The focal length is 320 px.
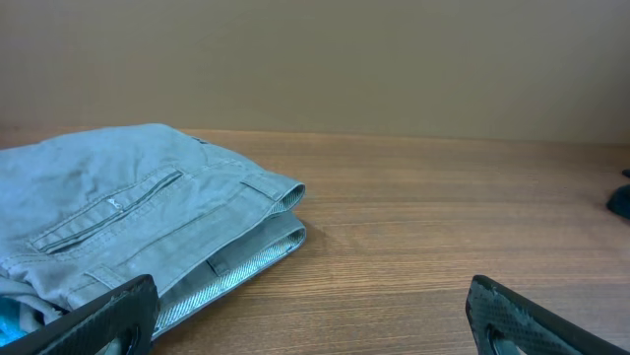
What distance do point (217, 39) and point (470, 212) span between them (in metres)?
0.475

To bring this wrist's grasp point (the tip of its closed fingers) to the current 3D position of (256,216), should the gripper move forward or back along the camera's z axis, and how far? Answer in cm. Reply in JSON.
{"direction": "forward", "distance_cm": 20.4}

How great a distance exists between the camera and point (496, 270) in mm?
358

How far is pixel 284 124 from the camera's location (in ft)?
2.035

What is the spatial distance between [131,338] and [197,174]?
0.260 m

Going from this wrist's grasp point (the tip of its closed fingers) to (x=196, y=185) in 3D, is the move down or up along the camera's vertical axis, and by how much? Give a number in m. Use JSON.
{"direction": "up", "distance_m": 0.026}

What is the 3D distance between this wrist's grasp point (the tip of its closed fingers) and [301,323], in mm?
210

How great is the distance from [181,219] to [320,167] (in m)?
0.277

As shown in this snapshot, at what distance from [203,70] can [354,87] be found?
0.885ft

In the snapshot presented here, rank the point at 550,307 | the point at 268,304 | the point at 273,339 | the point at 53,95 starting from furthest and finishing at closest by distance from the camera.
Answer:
the point at 53,95, the point at 550,307, the point at 268,304, the point at 273,339

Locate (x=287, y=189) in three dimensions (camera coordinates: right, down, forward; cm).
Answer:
(-2.9, 1.1, 32.2)

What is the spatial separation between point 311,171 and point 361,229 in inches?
5.84

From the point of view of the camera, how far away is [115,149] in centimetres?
33.6

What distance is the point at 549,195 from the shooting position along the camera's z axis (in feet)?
1.689

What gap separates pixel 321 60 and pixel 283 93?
0.090m

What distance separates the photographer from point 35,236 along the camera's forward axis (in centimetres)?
24.3

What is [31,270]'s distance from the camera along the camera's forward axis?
211mm

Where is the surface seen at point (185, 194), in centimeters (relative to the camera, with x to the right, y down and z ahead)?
(-12.5, 1.6, 30.5)

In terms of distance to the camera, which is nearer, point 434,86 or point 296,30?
point 296,30

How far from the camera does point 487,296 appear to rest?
0.278 ft

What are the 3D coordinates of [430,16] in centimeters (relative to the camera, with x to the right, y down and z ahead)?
(19.2, -27.3, 53.4)

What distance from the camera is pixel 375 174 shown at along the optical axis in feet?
1.706

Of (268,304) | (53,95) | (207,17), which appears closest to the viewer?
(268,304)

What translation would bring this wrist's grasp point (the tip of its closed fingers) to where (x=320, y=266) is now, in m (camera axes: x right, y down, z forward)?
(0.005, 0.060, 0.246)

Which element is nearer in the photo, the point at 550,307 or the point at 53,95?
the point at 550,307

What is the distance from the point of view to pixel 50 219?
10.08 inches

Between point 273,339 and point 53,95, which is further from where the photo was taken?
point 53,95
